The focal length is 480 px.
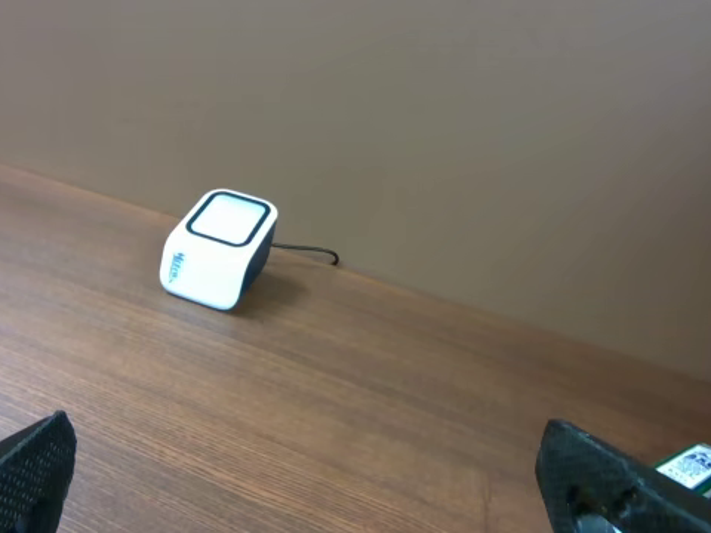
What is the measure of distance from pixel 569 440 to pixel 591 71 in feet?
1.731

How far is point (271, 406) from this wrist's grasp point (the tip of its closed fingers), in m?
0.297

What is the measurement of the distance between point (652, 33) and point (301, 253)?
1.472ft

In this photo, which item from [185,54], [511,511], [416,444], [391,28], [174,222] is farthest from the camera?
[174,222]

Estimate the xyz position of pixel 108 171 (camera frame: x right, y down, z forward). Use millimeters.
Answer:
(-356, -138, 659)

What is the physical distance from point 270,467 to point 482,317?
14.65 inches

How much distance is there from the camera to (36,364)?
345 mm

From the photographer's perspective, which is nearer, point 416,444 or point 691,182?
point 416,444

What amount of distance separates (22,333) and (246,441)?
212 mm

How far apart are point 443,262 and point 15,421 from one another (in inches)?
18.87

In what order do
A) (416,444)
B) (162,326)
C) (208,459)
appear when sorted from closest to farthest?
(208,459), (416,444), (162,326)

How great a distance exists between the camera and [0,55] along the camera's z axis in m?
0.623

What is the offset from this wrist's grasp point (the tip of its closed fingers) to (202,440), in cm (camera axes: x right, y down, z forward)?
(-9.7, 8.7, 23.2)

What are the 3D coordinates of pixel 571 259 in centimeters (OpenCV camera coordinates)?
(25.2, -0.8, 59.3)

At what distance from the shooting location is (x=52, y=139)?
0.656 metres

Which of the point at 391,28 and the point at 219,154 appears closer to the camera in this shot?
the point at 391,28

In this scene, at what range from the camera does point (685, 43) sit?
0.496m

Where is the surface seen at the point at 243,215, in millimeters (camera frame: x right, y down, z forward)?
(-122, -55, 512)

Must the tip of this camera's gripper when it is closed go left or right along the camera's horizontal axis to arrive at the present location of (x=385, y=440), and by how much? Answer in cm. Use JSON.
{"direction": "right", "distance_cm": 3.3}

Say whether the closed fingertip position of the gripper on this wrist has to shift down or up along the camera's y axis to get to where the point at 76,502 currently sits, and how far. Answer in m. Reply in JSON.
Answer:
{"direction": "down", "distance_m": 0.102}

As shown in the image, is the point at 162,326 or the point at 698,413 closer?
the point at 162,326

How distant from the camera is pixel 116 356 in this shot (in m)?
0.377

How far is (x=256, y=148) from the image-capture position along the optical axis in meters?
0.609

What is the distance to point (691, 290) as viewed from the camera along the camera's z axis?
1.915 ft

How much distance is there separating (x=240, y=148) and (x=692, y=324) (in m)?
0.584

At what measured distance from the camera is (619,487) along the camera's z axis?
7.6 centimetres

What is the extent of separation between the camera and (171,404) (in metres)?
0.348
